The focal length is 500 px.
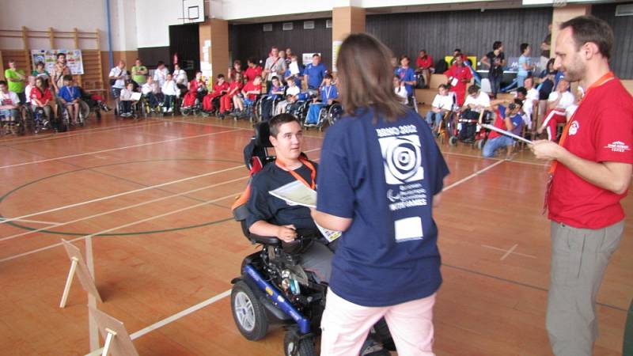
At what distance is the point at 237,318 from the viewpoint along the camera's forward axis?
2.87m

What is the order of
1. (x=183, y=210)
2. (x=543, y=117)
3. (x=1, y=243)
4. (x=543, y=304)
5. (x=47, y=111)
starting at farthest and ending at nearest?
(x=47, y=111)
(x=543, y=117)
(x=183, y=210)
(x=1, y=243)
(x=543, y=304)

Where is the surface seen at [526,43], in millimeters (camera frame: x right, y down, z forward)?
(5461, -3507, 12914)

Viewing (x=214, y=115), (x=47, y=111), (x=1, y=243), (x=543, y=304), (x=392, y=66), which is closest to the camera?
(x=392, y=66)

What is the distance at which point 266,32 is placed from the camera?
1853cm

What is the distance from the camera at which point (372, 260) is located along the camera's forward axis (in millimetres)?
1480

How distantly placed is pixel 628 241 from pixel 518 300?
177 centimetres

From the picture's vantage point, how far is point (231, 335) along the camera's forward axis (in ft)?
9.45

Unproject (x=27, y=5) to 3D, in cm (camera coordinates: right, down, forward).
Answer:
(-1041, -623, 1789)

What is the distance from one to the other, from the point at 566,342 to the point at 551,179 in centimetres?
66

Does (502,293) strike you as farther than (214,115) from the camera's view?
No

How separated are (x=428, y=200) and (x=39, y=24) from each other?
20.6m

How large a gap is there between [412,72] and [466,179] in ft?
19.6

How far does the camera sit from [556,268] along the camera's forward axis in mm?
2012

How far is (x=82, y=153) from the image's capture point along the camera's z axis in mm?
8578

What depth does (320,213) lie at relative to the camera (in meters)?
1.50

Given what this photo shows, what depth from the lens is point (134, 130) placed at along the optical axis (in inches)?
446

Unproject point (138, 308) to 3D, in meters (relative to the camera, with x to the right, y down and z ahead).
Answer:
(-1.15, 0.85, 3.21)

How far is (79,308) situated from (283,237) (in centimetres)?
177

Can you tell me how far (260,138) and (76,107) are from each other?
10.8 metres

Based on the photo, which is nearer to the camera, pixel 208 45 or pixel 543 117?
pixel 543 117

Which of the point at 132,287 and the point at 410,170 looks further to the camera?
the point at 132,287

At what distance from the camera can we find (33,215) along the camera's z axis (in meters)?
5.15
